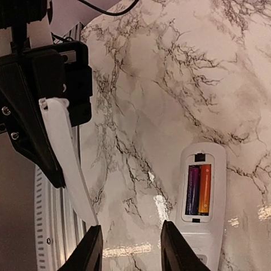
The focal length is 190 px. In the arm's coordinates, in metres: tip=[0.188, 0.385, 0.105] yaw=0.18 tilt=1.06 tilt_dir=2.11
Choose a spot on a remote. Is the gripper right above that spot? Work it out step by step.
Remote: pixel (202, 237)
Going straight down, the gripper lands at: (185, 227)
Error right in the picture ≈ 0.022 m
Error up in the picture ≈ -0.010 m
Picture right, in the arm's axes = (cos(yaw), sin(yaw)) = (cos(0.18), sin(0.18)) = (0.984, 0.179)
Picture up, in the arm's axes = (-sin(yaw), cos(yaw)) = (-0.179, 0.984)
Move = error right · picture right + error up · picture up = 0.022 · (0.984, 0.179) + (-0.010) · (-0.179, 0.984) = (0.023, -0.006) m
New position = tip + move = (0.188, 0.385) + (0.023, -0.006) = (0.211, 0.379) m
Length of the move = √(0.023² + (-0.006)²) = 0.024 m
Lined up (within 0.02 m)? 0.024 ≥ 0.02, so no
